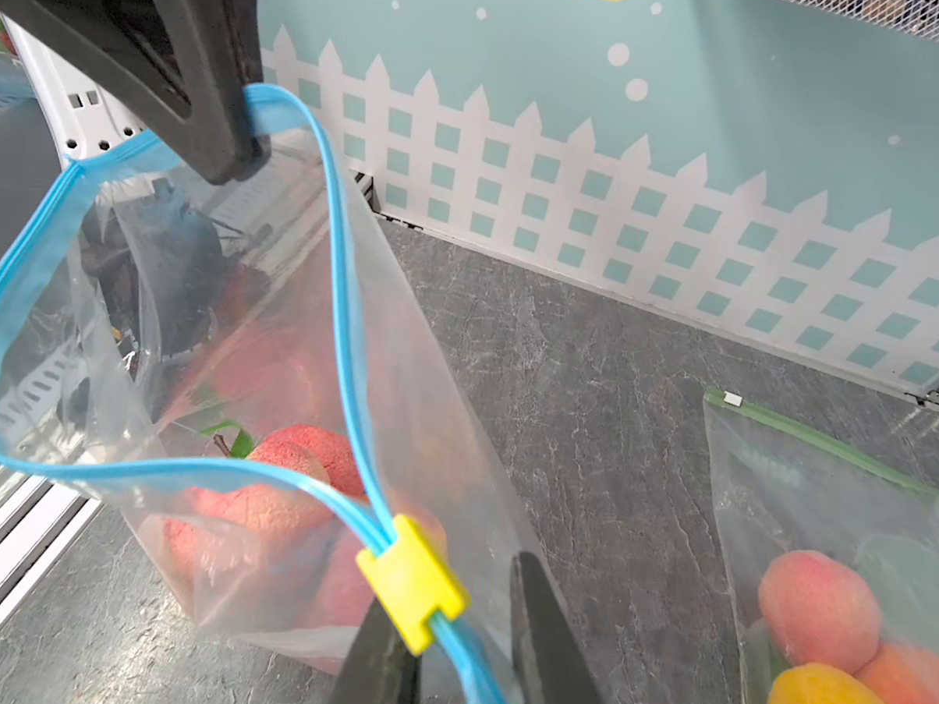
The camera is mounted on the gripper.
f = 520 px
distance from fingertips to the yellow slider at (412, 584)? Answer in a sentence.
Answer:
The Euclidean distance from the gripper fingertips to the yellow slider at (412, 584) is 25 millimeters.
